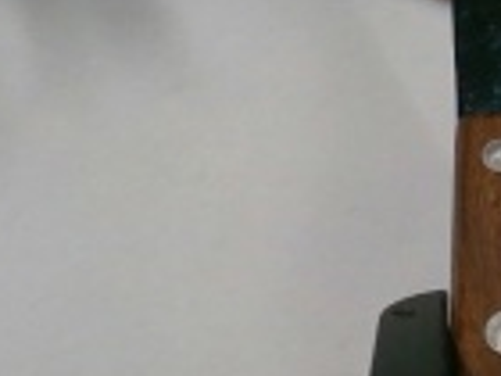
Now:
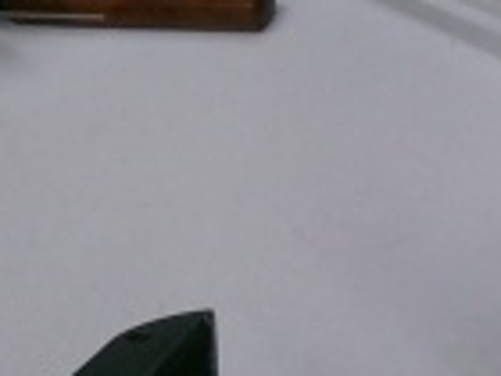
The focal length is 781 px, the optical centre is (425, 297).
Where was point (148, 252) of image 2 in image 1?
[345, 269]
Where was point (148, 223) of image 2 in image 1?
[352, 235]
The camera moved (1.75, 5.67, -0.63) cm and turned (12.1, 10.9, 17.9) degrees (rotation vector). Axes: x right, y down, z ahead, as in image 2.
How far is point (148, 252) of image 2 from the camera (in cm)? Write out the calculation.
Match in image 1: (345, 269)
Lens distortion: small
With the camera's turn undone = (345, 269) rotated by (-12.1, -10.9, -17.9) degrees = (210, 487)
Parallax in y = 487 - 252 = 235 px
Pixels from centre = 487 - 297 = 190 px
Depth = (focal length * move down - pixels from centre * move ahead) / parallax = (781 * 5.67 - 190 * (-0.63)) / 235 = (4428.27 - (-119.7)) / 235 = 4547.97 / 235 = 19.4 cm
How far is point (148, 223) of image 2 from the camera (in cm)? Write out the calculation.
Match in image 1: (352, 235)
Lens distortion: small
With the camera's turn undone = (352, 235) rotated by (-12.1, -10.9, -17.9) degrees = (208, 450)
Parallax in y = 450 - 223 = 227 px
Pixels from centre = 450 - 297 = 153 px
Depth = (focal length * move down - pixels from centre * move ahead) / parallax = (781 * 5.67 - 153 * (-0.63)) / 227 = (4428.27 - (-96.39)) / 227 = 4524.66 / 227 = 19.9 cm
